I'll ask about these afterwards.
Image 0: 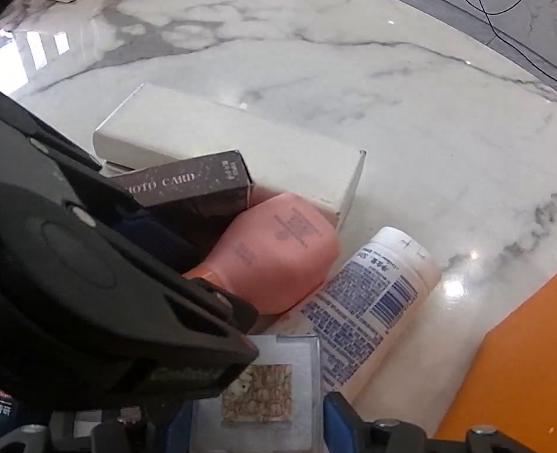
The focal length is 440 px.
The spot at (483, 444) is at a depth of 79 mm.
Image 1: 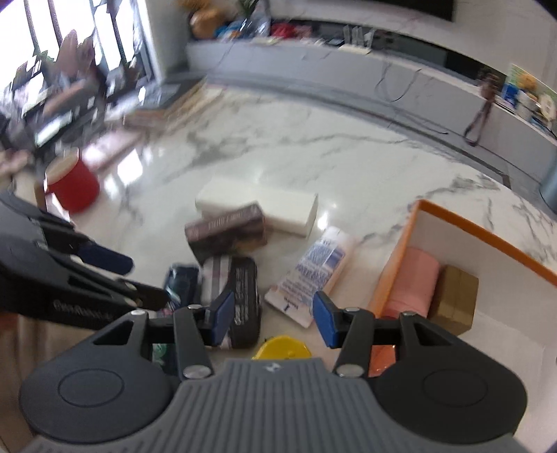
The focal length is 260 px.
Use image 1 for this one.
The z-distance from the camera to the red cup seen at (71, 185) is 348 mm.
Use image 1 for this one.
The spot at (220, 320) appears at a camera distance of 105 mm.
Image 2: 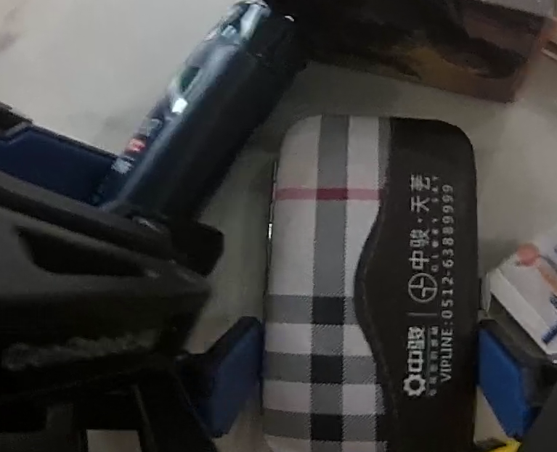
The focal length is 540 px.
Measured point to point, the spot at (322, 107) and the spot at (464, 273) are 80 mm apart.
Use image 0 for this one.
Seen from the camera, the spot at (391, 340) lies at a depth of 206 mm.
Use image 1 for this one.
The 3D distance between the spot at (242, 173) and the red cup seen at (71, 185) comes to 311 mm.
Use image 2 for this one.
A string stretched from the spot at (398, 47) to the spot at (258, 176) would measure 64 mm.
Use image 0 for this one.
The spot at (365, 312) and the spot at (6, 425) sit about 175 mm from each other.
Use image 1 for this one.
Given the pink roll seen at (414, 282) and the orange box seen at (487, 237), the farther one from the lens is the pink roll.
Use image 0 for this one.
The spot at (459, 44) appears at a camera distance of 426 mm.
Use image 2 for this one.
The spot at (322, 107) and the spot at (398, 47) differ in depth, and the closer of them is the spot at (398, 47).
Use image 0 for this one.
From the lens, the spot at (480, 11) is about 1386 mm away.
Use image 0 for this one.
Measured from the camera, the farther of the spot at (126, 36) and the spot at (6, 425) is the spot at (126, 36).
